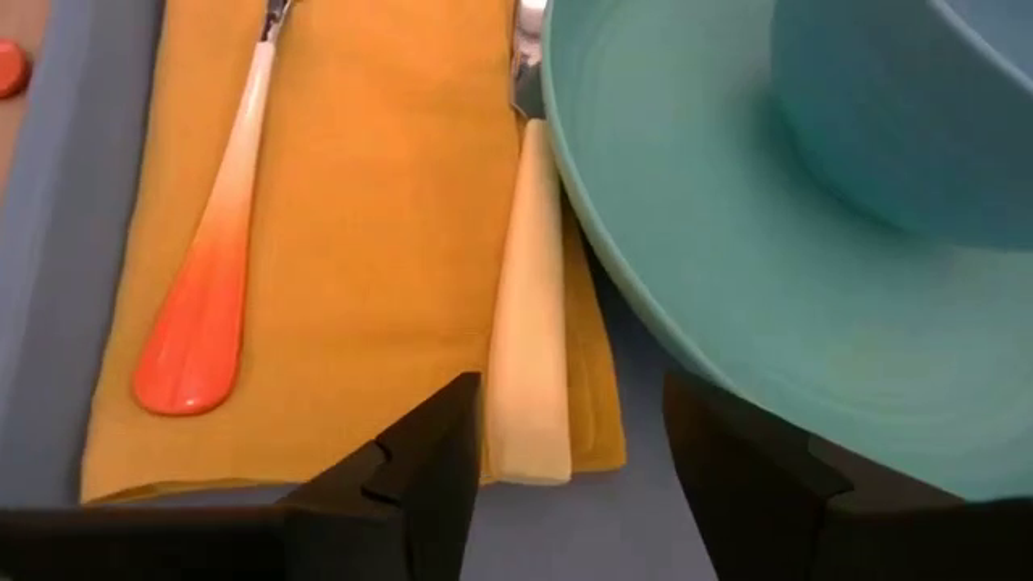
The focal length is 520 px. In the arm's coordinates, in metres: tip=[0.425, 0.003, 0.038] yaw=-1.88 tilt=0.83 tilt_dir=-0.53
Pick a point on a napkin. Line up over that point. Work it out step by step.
Napkin: at (372, 226)
Going straight down, the gripper lands at: (556, 398)
Offset right in the picture ≈ -0.047 m
Offset up in the picture ≈ 0.053 m
Picture right, in the arm's axes = (cos(yaw), sin(yaw)) = (cos(-1.88), sin(-1.88)) = (-0.304, -0.953)
Picture up, in the arm's axes = (-sin(yaw), cos(yaw)) = (0.953, -0.304)
Move = offset right × picture right + offset up × picture up = -0.047 × (-0.304, -0.953) + 0.053 × (0.953, -0.304) = (0.065, 0.029) m
Target = tip + move = (0.425, 0.003) + (0.065, 0.029) = (0.490, 0.032) m
Length of the move = √(0.065² + 0.029²) = 0.071 m
Lined up already (within 0.02 m)? 0.071 ≥ 0.02, so no
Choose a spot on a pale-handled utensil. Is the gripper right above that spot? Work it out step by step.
Pale-handled utensil: at (530, 315)
Going straight down, the gripper lands at: (556, 398)
Offset right in the picture ≈ -0.005 m
Offset up in the picture ≈ 0.020 m
Picture right, in the arm's axes = (cos(yaw), sin(yaw)) = (cos(-1.88), sin(-1.88)) = (-0.304, -0.953)
Picture up, in the arm's axes = (-sin(yaw), cos(yaw)) = (0.953, -0.304)
Move = offset right × picture right + offset up × picture up = -0.005 × (-0.304, -0.953) + 0.020 × (0.953, -0.304) = (0.021, -0.001) m
Target = tip + move = (0.425, 0.003) + (0.021, -0.001) = (0.446, 0.002) m
Length of the move = √(0.021² + (-0.001)²) = 0.021 m
Lined up (within 0.02 m)? 0.021 ≥ 0.02, so no
